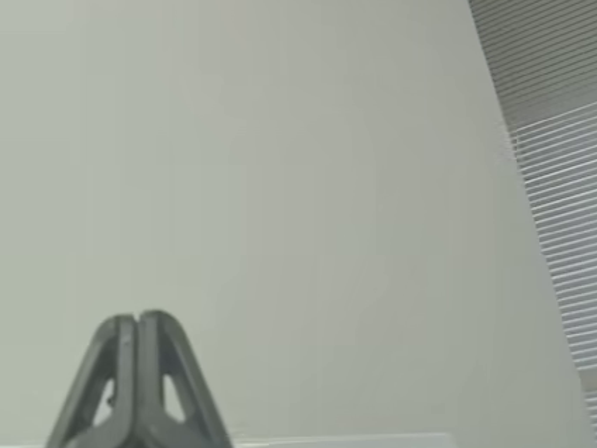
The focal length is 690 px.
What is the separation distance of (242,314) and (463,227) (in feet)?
1.70

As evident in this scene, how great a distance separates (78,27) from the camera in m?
1.35

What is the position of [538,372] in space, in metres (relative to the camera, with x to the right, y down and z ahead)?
(0.432, 0.277, 1.373)

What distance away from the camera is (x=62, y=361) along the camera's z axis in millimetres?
1024

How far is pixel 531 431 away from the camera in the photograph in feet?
4.29

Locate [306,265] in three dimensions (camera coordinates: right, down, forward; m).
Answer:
(0.009, 0.076, 1.288)

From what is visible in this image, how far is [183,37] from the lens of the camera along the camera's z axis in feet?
4.70

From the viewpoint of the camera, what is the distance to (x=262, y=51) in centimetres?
149.4

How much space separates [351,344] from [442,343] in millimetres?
183

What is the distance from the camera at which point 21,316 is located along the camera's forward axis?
3.385 feet

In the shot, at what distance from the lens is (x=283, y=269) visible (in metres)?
1.27

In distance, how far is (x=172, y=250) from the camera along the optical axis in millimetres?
1197

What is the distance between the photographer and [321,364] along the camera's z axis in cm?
120.7

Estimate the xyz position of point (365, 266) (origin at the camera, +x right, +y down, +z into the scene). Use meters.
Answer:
(0.116, 0.081, 1.336)
